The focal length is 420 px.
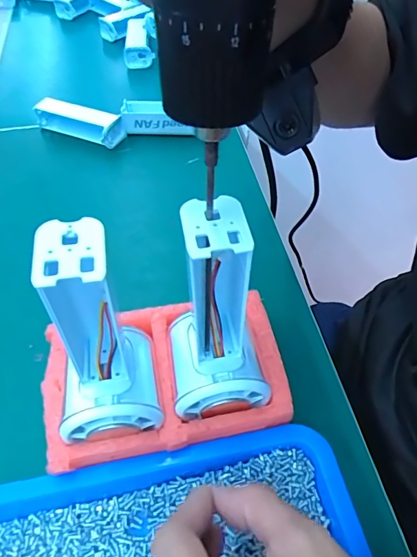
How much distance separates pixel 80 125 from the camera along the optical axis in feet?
1.545

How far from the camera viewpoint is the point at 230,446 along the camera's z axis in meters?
0.245

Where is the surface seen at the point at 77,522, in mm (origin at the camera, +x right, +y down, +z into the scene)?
(-74, 138, 236)

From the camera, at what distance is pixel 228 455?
0.244 m

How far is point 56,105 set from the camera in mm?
481

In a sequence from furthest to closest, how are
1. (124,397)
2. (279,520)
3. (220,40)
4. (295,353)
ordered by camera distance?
(295,353)
(124,397)
(279,520)
(220,40)

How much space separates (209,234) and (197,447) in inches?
5.62

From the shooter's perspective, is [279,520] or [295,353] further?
[295,353]

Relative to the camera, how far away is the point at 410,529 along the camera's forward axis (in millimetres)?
284

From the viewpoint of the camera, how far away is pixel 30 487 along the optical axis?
0.232 meters

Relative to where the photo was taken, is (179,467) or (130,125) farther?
(130,125)

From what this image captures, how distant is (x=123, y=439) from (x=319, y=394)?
0.452ft

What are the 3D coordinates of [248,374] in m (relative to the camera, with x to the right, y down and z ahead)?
(0.022, 0.053, 0.231)

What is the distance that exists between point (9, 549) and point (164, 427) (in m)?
0.104

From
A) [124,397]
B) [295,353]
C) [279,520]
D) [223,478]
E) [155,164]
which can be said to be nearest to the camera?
[279,520]

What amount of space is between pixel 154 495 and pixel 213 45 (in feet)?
0.767

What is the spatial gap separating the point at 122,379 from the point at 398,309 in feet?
0.821

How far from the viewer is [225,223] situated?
16.7cm

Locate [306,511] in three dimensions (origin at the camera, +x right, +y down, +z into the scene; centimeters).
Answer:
(5.5, 13.1, 23.5)

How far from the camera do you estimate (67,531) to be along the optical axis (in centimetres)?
23.3

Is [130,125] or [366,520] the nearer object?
[366,520]

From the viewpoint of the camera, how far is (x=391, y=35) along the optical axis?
10.66 inches

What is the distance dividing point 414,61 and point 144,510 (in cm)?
31.1
